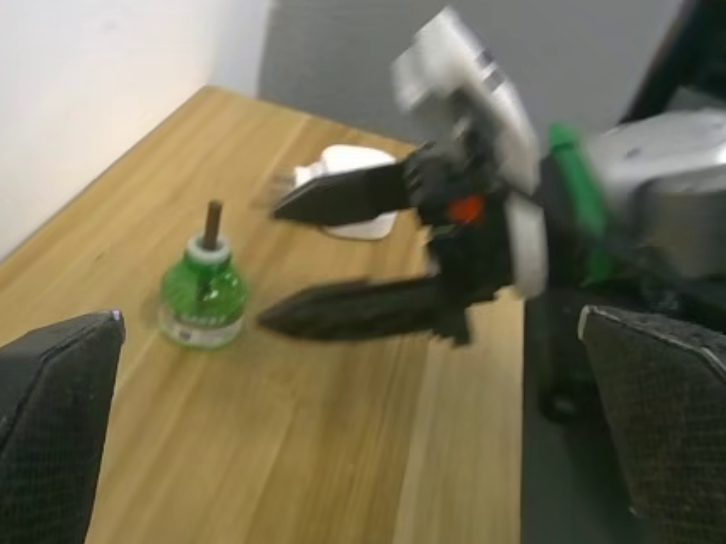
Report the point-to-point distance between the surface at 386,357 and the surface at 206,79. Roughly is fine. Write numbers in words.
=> Thirty-three centimetres.
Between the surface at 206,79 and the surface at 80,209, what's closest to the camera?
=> The surface at 80,209.
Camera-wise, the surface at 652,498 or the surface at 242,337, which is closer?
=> The surface at 652,498.
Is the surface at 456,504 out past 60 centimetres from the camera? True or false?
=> False.
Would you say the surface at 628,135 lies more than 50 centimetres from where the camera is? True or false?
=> False.
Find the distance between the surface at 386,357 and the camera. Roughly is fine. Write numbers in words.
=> Thirty-eight centimetres.
